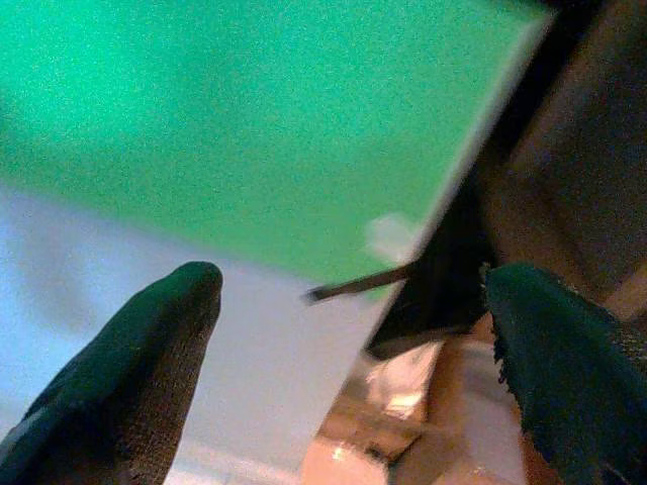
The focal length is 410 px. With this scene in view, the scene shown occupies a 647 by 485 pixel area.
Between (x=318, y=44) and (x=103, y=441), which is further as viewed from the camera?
(x=318, y=44)

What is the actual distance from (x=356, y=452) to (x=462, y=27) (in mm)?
841

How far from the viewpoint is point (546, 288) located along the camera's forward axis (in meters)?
0.082

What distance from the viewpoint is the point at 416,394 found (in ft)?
2.592

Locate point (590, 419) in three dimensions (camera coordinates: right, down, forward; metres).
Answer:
(0.045, 0.030, 0.068)

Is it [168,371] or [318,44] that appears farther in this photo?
[318,44]

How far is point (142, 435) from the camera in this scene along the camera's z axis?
66mm

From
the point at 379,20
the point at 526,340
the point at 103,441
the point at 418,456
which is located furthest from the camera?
the point at 418,456

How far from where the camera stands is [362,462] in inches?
33.49

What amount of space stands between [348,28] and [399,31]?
0.034 m

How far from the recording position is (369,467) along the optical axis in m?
0.846

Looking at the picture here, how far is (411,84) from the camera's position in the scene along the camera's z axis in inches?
11.05

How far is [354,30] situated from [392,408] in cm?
70.1

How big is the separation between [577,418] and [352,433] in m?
0.844

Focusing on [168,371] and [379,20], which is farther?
[379,20]

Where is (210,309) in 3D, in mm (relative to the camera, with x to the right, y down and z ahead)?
(-26, 16, 93)

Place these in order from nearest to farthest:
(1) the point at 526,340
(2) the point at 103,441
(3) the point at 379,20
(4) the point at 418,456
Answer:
(2) the point at 103,441 → (1) the point at 526,340 → (3) the point at 379,20 → (4) the point at 418,456

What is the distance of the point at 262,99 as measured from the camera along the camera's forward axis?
304 mm

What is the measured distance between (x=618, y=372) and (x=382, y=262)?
0.310 meters

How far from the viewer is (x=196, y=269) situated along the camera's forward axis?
3.90 inches

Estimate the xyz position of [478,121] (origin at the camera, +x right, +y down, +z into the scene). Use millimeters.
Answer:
(109, -82, 288)

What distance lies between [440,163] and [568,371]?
255 millimetres

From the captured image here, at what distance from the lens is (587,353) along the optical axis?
0.221ft
